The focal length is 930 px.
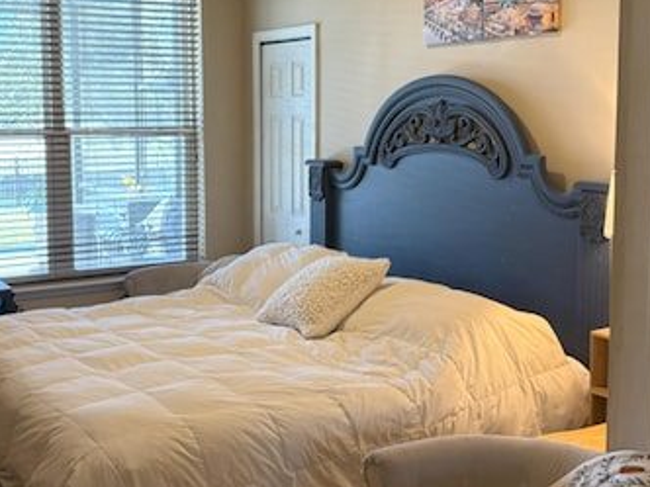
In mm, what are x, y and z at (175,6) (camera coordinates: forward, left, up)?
(5785, 946, 1498)

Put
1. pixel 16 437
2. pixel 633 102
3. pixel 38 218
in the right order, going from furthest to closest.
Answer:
pixel 38 218, pixel 16 437, pixel 633 102

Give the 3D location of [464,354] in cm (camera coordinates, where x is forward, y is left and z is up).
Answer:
(352, -51, -41)

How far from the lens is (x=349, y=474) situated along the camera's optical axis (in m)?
3.06

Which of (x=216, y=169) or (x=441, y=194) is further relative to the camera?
(x=216, y=169)

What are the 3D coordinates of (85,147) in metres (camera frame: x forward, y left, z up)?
(5.56, 1.46, 0.58)

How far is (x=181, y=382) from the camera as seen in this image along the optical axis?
128 inches

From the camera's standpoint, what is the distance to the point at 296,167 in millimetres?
5597

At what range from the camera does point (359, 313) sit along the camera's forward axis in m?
4.03

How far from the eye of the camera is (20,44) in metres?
5.27

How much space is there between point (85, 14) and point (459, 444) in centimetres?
386

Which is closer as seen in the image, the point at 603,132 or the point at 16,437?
the point at 16,437

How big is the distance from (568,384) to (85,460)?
1.89 m

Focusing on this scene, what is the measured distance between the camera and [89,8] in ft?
17.9

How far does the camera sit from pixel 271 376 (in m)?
3.36

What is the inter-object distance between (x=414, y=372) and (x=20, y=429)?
54.9 inches

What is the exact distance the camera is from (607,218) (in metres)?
3.48

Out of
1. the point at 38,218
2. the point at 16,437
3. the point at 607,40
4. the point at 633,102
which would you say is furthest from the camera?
the point at 38,218

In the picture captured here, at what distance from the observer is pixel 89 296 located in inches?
221

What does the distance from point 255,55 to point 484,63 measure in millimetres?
2008

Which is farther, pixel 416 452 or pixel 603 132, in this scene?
pixel 603 132

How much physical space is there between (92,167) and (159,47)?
871mm

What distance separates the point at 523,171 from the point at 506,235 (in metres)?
0.30
